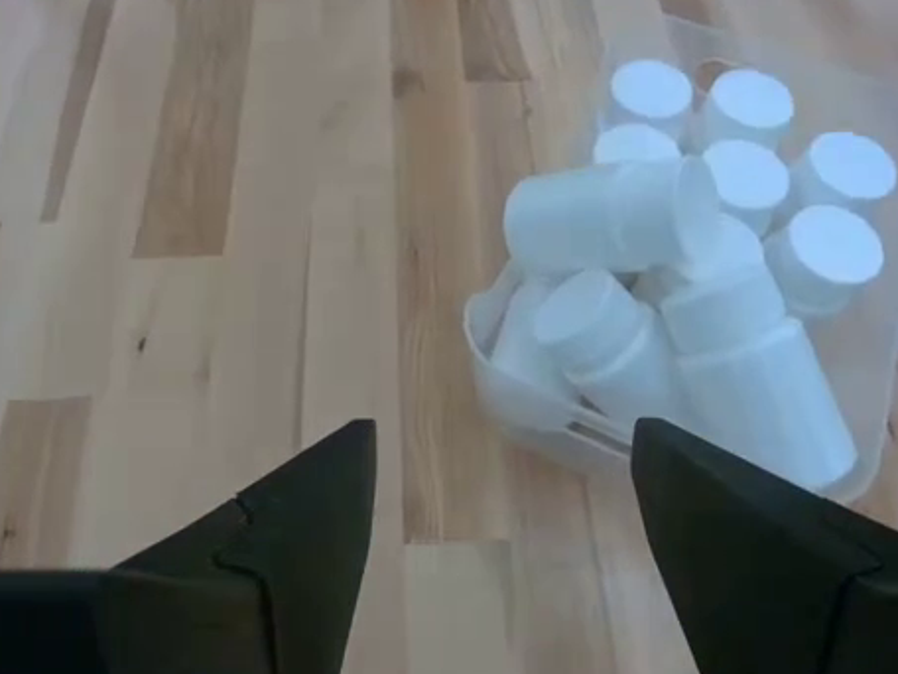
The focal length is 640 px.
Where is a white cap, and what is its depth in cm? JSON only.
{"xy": [629, 142], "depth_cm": 26.1}
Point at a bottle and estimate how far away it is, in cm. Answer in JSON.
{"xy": [597, 330], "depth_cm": 22.5}
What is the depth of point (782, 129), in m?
0.270
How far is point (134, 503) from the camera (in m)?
0.267
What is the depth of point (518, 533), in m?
0.263
